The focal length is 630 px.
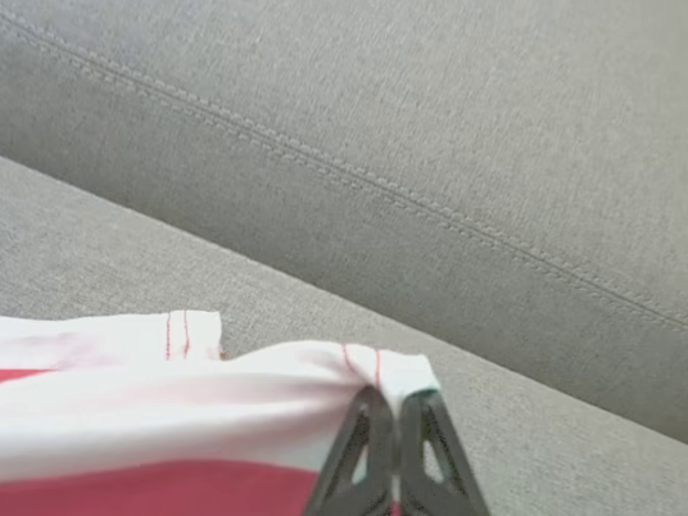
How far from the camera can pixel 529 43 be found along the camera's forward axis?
1.490 ft

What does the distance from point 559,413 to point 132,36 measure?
11.93 inches

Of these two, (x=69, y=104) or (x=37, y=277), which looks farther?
(x=69, y=104)

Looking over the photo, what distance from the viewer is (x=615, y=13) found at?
21.16 inches

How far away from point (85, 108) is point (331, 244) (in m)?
0.150

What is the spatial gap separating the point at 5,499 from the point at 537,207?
29.2cm

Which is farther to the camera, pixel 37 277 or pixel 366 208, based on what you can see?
pixel 366 208

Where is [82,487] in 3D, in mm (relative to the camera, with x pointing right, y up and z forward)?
(-78, -68, 185)

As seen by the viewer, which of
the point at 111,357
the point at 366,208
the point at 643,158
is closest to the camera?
the point at 111,357

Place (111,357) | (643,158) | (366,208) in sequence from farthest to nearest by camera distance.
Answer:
(643,158), (366,208), (111,357)

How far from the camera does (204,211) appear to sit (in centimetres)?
36.1

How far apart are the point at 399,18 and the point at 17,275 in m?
0.294

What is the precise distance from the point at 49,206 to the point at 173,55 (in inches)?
5.45

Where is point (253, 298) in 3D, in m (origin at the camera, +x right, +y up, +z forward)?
(-0.037, -0.017, 0.264)

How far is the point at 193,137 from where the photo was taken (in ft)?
1.175

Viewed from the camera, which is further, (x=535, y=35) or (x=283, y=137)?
(x=535, y=35)

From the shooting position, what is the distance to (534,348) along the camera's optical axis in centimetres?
35.1

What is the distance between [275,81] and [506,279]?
0.169 meters

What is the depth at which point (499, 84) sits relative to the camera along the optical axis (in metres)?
0.413

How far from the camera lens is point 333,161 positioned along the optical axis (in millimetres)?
354

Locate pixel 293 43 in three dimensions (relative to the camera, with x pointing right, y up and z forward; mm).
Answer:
(-29, 124, 393)

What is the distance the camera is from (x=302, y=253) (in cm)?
35.7

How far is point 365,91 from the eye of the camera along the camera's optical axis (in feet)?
1.251
